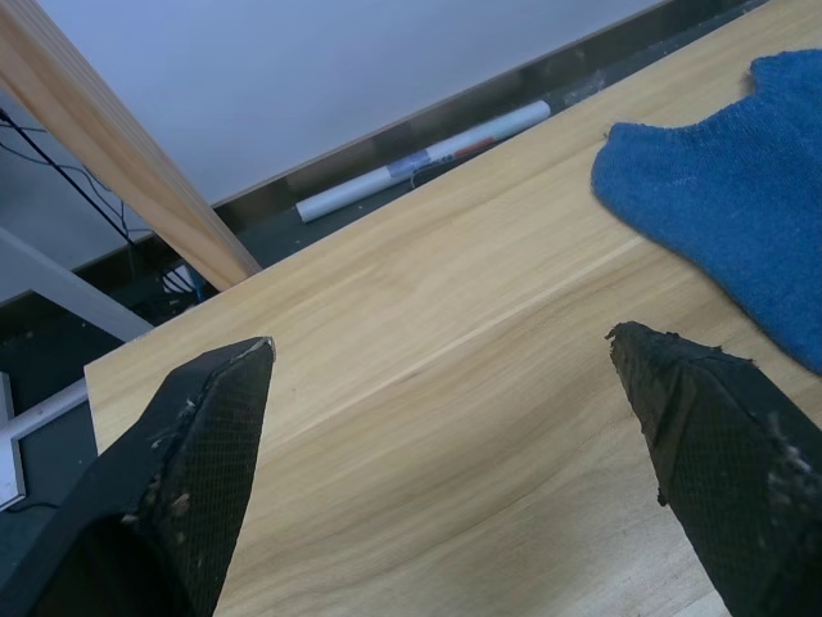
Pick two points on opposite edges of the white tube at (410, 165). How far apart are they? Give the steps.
True span ≈ 58.5 cm
Endpoints: (299, 213), (548, 107)
Apparent span = √((548 - 299)² + (213 - 107)²) = 271 px
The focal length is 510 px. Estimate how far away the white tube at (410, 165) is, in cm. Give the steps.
Depth = focal length · true span / apparent span = 510 · 58.5 / 271 = 110.1 cm
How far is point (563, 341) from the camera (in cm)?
25.7
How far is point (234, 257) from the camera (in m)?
0.324
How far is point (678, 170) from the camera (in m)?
0.286
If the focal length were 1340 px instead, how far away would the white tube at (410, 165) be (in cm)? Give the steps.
Depth = focal length · true span / apparent span = 1340 · 58.5 / 271 = 289.3 cm
